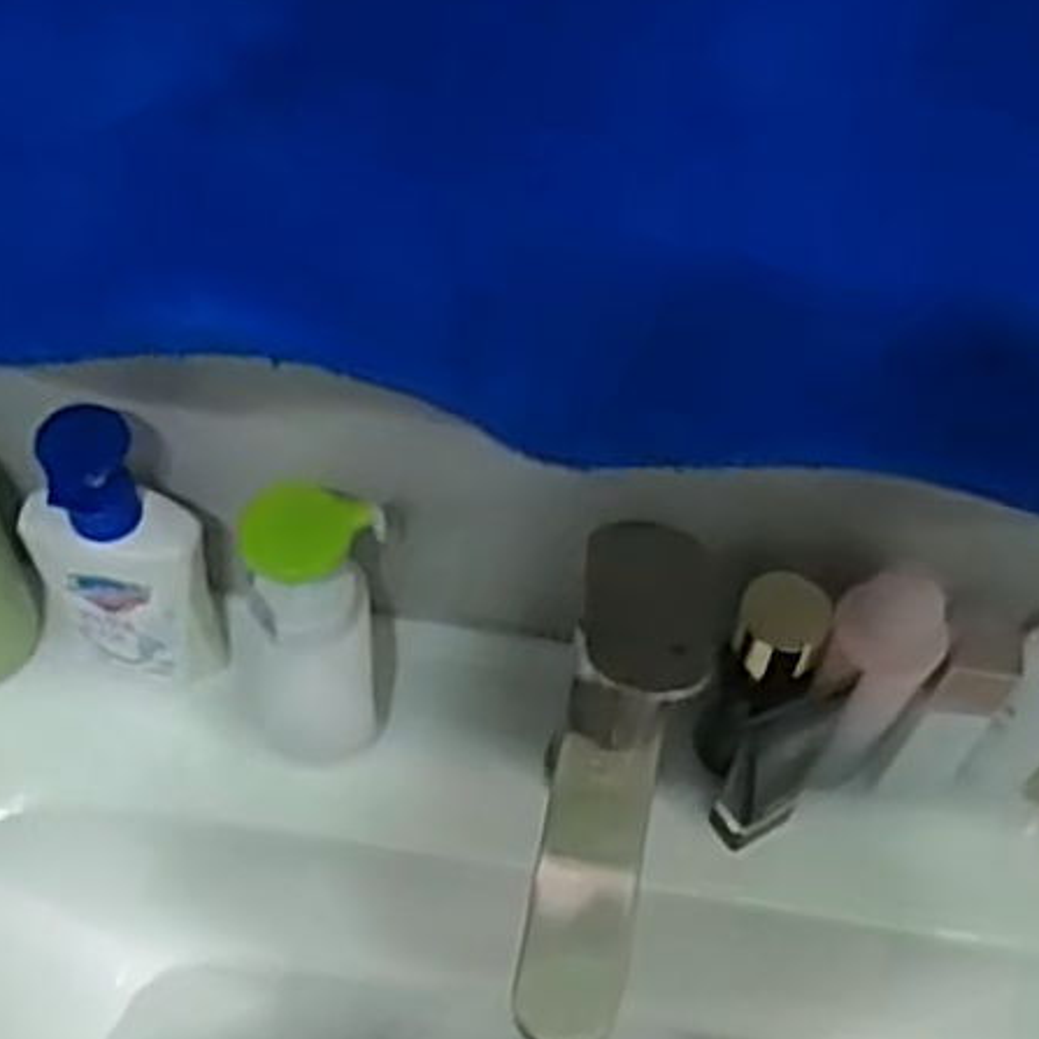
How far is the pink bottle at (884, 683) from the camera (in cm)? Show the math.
Edges: (890, 566), (847, 779)
True span ≈ 9.4 cm
Apparent span = √((890 − 847)² + (779 − 566)²) = 217 px
Focal length ≈ 1470 px
Distance = focal length × true span ÷ apparent span = 1470 × 9.4 ÷ 217 = 63.7 cm
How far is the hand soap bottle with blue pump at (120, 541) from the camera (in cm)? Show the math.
Edges: (37, 427), (212, 673)
True span ≈ 13.2 cm
Apparent span = √((212 − 37)² + (673 − 427)²) = 302 px
Distance = focal length × true span ÷ apparent span = 1470 × 13.2 ÷ 302 = 64.3 cm
